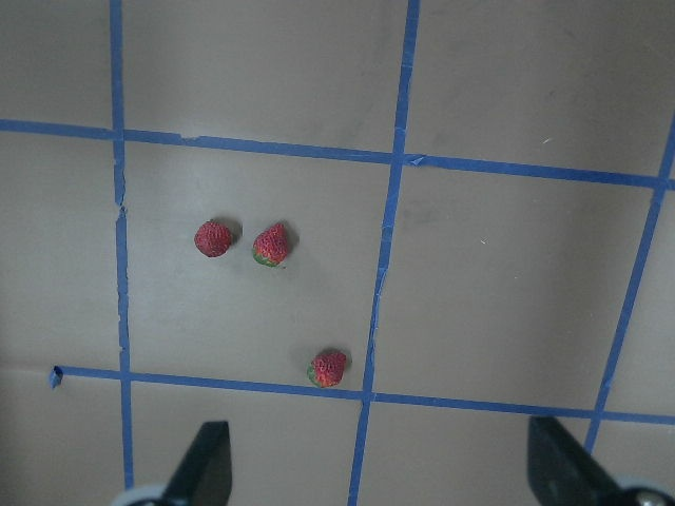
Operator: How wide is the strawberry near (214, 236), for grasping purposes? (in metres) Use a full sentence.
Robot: Measured across, the strawberry near (214, 236) comes to 0.030 metres.
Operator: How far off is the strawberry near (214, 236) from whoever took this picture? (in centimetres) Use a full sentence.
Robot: The distance between the lens and the strawberry near (214, 236) is 42.1 centimetres.
